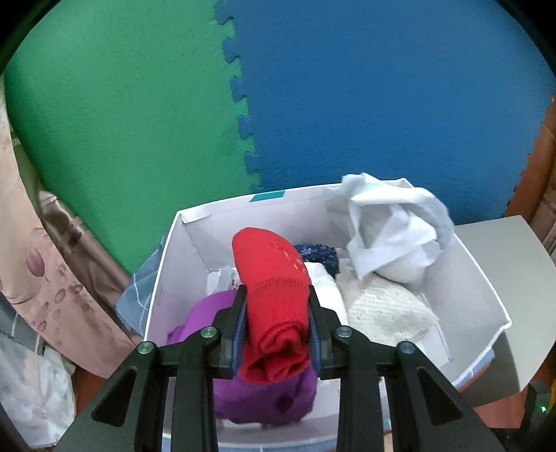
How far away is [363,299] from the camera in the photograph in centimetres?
18.9

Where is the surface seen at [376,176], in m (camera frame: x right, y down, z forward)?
(0.214, -0.128, 0.411)

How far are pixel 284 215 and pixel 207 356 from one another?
199 millimetres

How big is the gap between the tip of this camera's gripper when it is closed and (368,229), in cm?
9.4

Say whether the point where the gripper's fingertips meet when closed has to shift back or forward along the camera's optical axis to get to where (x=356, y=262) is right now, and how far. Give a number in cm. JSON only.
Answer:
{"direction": "forward", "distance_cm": 5.6}

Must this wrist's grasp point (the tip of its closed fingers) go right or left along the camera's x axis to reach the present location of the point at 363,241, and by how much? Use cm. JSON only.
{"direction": "right", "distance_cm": 7.6}

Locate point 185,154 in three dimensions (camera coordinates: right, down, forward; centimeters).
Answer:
(-17.8, -15.7, 36.7)

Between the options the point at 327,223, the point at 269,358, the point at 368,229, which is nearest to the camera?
the point at 269,358

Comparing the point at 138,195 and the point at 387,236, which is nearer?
the point at 387,236

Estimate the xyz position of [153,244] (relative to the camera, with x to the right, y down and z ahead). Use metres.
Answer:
(-0.316, 0.021, 0.484)

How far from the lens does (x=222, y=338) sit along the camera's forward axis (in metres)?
0.074

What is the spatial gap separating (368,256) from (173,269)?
0.601 ft

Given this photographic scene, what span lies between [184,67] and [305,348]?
399mm

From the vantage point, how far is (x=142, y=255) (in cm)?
49.9

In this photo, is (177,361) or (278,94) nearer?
(177,361)

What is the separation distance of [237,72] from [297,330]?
36.0cm

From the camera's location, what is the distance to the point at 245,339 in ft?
0.302

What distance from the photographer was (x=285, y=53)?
0.242 meters

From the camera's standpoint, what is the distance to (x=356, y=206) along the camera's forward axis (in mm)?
149

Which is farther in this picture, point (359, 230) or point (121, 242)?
point (121, 242)

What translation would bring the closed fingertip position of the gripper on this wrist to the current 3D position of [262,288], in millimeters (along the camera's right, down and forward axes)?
(-7, -9, -25)

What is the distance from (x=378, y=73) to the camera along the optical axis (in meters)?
0.259

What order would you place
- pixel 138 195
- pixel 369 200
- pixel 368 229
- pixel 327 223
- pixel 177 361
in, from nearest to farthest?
1. pixel 177 361
2. pixel 369 200
3. pixel 368 229
4. pixel 327 223
5. pixel 138 195

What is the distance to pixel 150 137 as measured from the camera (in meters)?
0.329

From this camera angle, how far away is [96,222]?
0.436 m

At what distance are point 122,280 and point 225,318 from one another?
1.923ft

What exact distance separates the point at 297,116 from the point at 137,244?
490 mm
